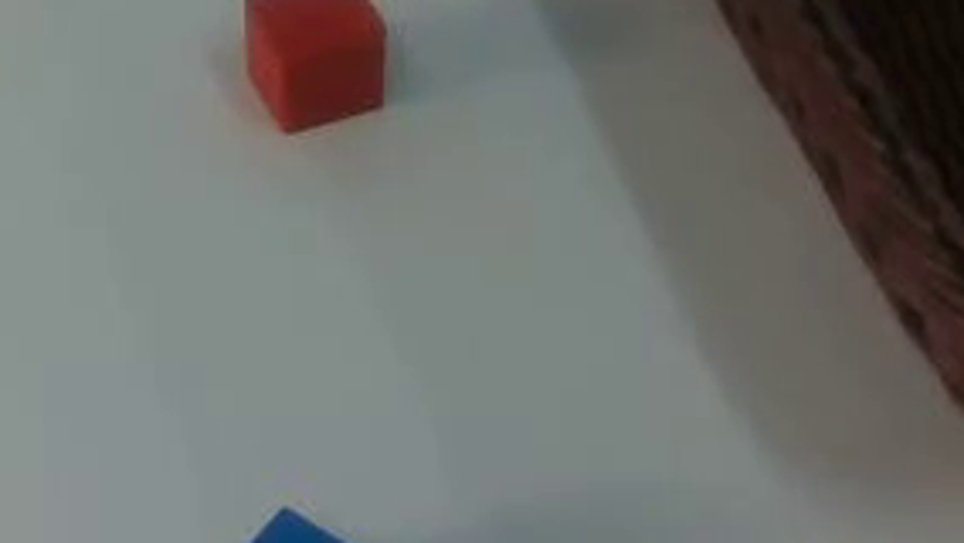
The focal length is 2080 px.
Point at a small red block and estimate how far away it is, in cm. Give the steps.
Location: (317, 39)
Edges: (249, 65), (383, 26)
Size in the image = √((383 - 249)² + (65 - 26)²) = 140 px
Real size ≈ 3.7 cm
Depth = focal length · real size / size in the image = 2080 · 3.7 / 140 = 55.0 cm
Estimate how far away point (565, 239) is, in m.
0.52
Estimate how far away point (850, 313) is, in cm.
50.2
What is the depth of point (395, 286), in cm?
50.9
